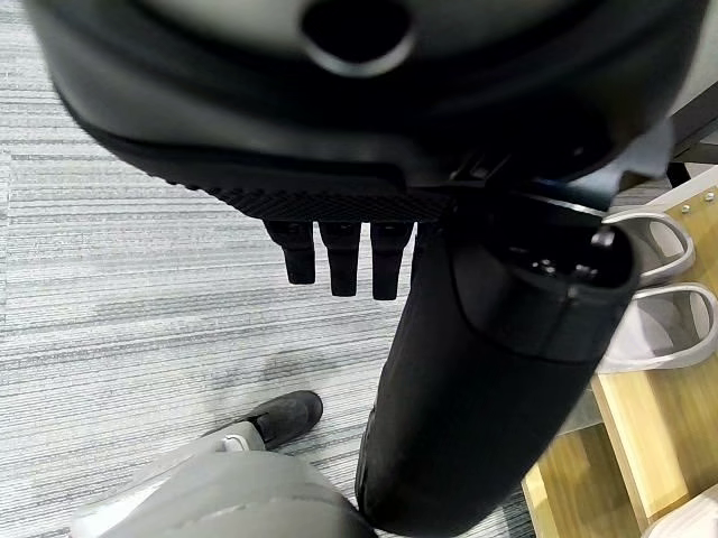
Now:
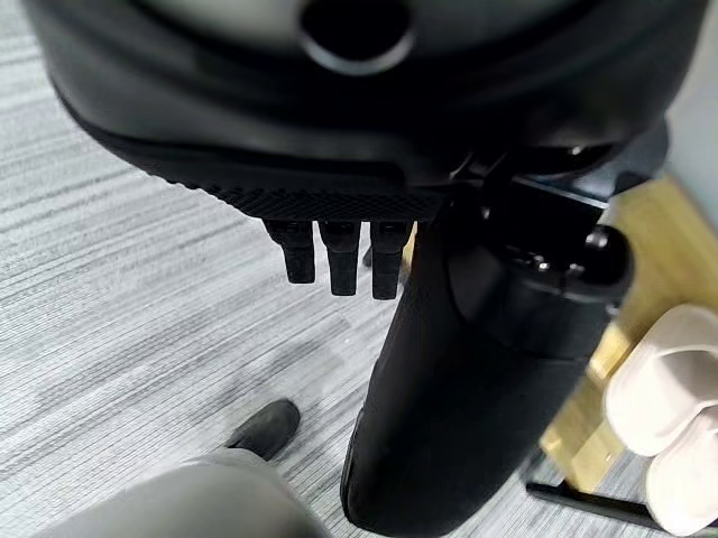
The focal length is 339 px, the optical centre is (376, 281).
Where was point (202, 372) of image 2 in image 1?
[243, 343]
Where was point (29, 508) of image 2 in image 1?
[44, 402]
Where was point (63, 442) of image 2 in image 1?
[102, 355]
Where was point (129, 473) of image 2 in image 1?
[142, 408]
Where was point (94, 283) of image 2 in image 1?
[190, 229]
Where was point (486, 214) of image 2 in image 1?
on the gripper
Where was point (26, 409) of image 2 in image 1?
[85, 313]
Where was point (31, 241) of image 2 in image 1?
hidden
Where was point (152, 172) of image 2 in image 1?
on the gripper
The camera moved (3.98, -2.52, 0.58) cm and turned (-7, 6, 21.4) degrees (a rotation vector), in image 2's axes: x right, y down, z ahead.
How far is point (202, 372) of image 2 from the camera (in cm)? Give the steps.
Same point in image 1: (243, 343)
Lens distortion: small
Corrected for the turn = (243, 343) rotated by (7, -6, -21.4) degrees = (230, 355)
Disparity in x = 230 - 202 = 28 px
Pixels from centre = 230 - 376 = -146 px
Depth = (focal length * move right - pixels from centre * move ahead) / disparity = (339 * 3.98 - (-146) * 0.58) / 28 = (1349.22 - (-84.68)) / 28 = 1433.9 / 28 = 51.2 cm
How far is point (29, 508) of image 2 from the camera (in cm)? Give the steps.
Same point in image 1: (44, 402)
Lens distortion: too large to triangulate
Depth by eye ≈ 42.9 cm
